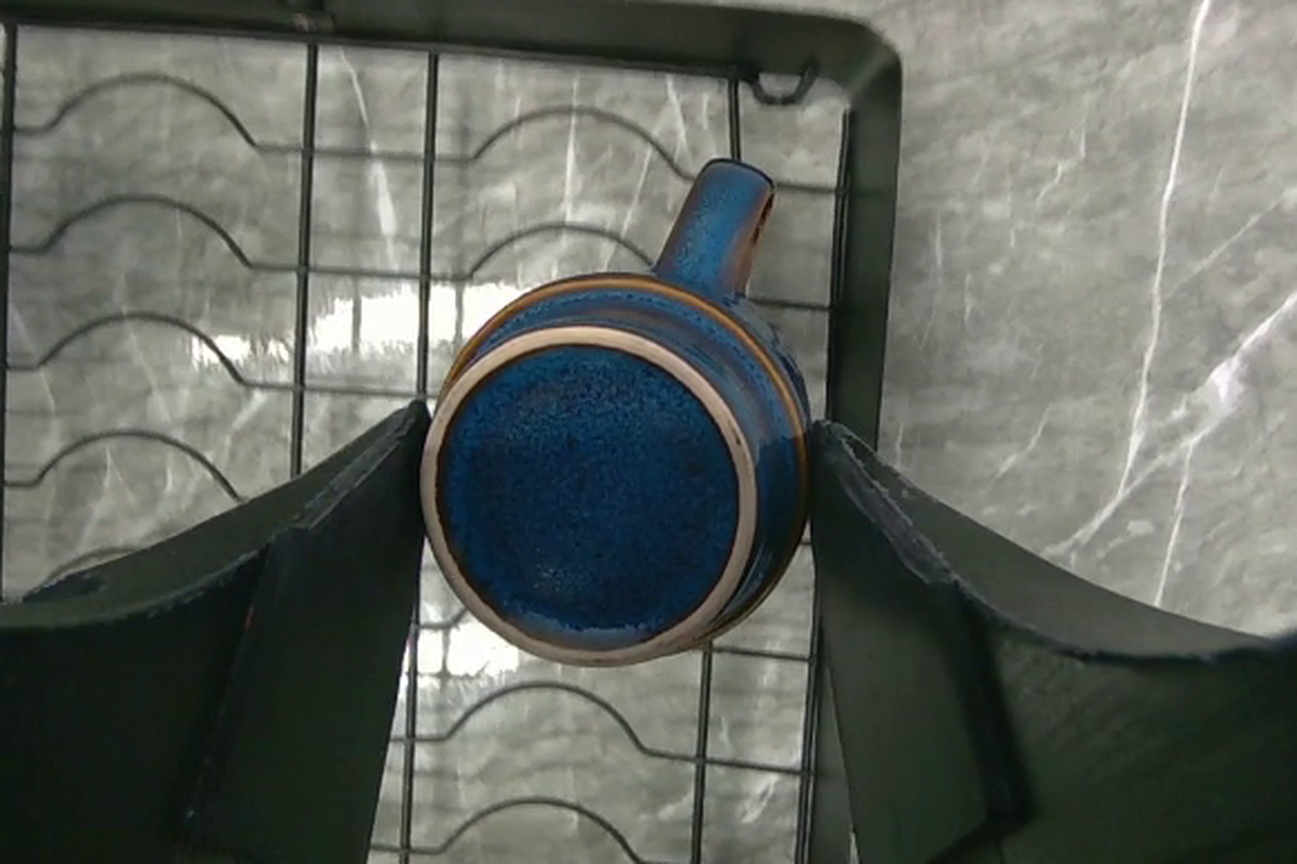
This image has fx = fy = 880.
Input: How far should the jaws open to grab the small navy mug? Answer in a sentence.
Output: The physical width of the small navy mug comes out to 59 mm.
Input: Depth to the dish rack, please. Answer in a sentence.
Output: Relative to the camera, the dish rack sits at a depth of 282 mm.
Input: Tell me how far into the scene the small navy mug sits, measured from the camera. Answer in a sentence.
Output: Along the camera's viewing axis, the small navy mug is 122 mm out.
